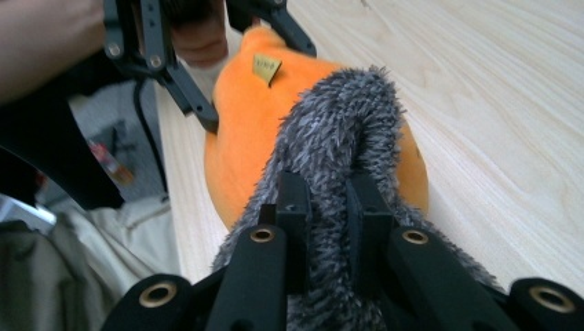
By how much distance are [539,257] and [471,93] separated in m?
0.132

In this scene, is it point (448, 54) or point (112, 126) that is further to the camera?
point (112, 126)

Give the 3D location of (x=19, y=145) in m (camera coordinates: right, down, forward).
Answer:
(-0.328, -0.024, 0.358)

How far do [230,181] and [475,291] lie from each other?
0.091 meters

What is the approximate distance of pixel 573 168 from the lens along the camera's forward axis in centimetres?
18.9

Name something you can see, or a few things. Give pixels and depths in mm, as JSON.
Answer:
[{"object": "grey fuzzy cloth", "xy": [338, 130], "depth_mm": 91}]

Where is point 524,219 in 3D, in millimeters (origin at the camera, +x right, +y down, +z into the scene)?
(139, 33, 178)

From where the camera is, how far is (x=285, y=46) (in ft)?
0.556

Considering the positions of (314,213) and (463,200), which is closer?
(314,213)

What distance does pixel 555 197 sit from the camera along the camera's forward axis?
0.594 ft

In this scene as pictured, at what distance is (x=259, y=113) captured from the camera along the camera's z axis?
11.8 centimetres

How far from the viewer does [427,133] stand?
0.744 feet

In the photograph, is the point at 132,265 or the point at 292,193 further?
the point at 132,265

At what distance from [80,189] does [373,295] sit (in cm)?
49.1

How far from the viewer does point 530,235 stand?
172 millimetres

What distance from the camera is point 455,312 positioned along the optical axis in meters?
0.047

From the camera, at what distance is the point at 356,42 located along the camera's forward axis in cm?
30.7

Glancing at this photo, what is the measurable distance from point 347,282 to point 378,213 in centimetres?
2.2
